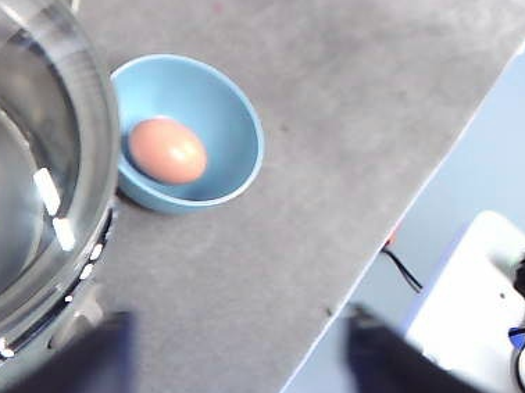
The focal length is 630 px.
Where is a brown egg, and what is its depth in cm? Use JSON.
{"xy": [167, 152], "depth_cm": 44.4}
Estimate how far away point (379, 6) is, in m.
0.664
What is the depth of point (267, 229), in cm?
48.8
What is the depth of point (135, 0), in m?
0.538
